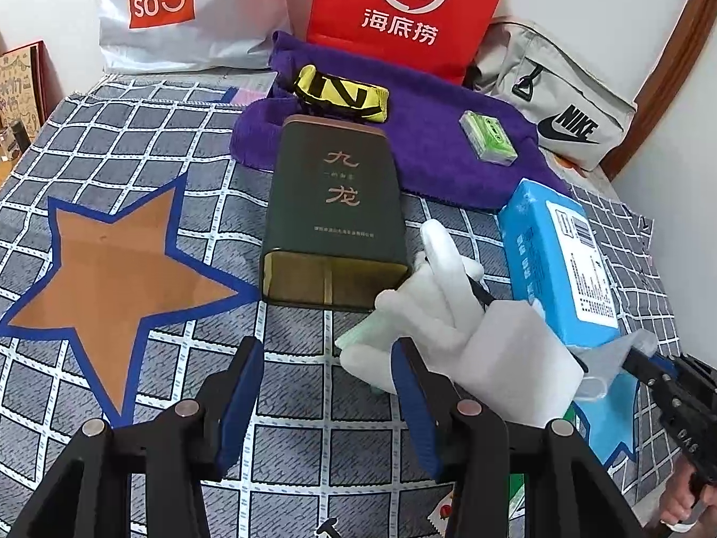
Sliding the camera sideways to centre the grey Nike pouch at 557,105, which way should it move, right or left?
right
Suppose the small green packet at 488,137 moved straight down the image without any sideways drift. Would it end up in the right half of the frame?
yes
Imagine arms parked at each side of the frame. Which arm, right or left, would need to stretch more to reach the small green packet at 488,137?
left
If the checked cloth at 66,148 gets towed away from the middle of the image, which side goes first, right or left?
left
